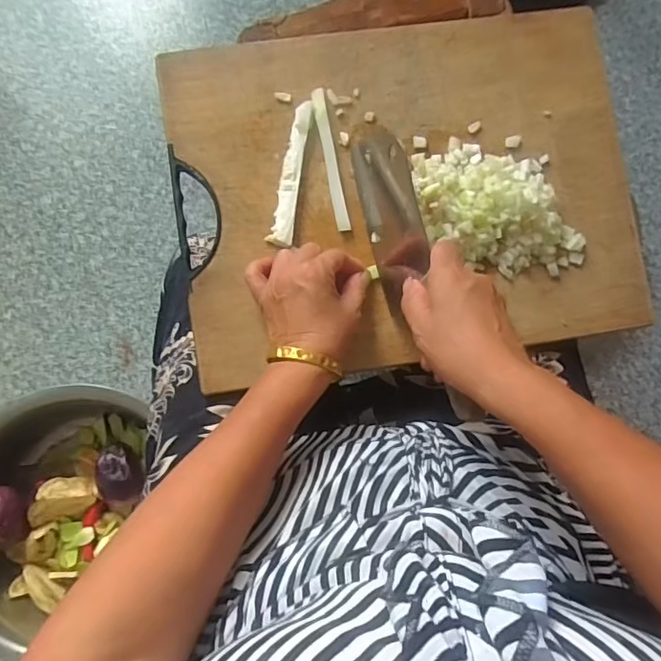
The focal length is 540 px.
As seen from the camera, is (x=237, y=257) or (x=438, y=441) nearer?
(x=438, y=441)

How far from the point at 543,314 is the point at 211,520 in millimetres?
329

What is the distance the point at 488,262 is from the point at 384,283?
0.308 feet

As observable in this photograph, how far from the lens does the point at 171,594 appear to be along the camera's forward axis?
27.5 centimetres

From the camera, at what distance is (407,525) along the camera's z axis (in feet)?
1.016

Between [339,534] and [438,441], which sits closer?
[339,534]

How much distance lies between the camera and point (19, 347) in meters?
0.821

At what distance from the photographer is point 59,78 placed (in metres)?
0.880

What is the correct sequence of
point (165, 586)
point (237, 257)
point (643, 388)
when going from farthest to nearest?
point (643, 388) > point (237, 257) > point (165, 586)

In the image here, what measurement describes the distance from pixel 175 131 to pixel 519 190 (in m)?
0.294

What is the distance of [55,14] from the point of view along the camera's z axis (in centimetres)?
89.2

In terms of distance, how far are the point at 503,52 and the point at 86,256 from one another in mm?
656

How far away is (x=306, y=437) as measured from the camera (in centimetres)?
45.1

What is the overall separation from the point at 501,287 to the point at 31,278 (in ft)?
2.322

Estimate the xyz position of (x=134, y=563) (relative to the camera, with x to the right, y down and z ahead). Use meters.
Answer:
(-0.100, 0.119, 0.278)

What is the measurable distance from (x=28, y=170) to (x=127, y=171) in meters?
0.155

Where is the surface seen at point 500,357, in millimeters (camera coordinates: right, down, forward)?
(100, 16, 319)

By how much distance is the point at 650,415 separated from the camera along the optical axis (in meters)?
0.871

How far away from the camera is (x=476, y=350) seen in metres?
0.326

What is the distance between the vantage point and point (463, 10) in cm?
52.1

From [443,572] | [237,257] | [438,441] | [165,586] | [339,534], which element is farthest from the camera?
[237,257]

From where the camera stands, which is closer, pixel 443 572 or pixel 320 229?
pixel 443 572

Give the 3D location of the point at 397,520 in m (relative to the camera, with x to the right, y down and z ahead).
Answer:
(0.040, 0.111, 0.319)
